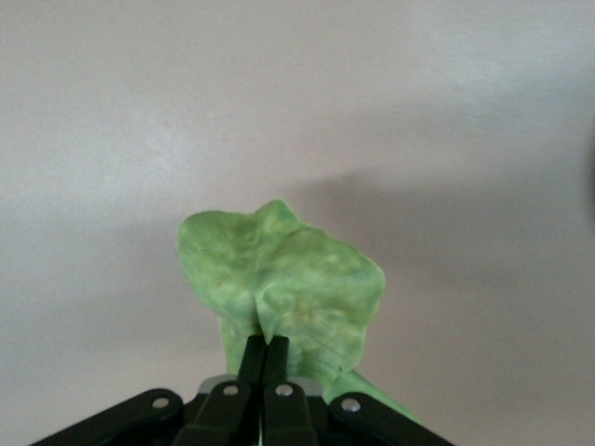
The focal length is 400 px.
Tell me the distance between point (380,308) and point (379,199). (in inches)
3.6 inches
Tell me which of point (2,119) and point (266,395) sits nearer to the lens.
Point (266,395)
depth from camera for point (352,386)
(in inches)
6.1 inches
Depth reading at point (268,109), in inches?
11.8 inches
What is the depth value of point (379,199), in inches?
12.4 inches
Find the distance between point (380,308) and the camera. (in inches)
13.1 inches
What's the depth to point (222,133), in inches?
11.9 inches
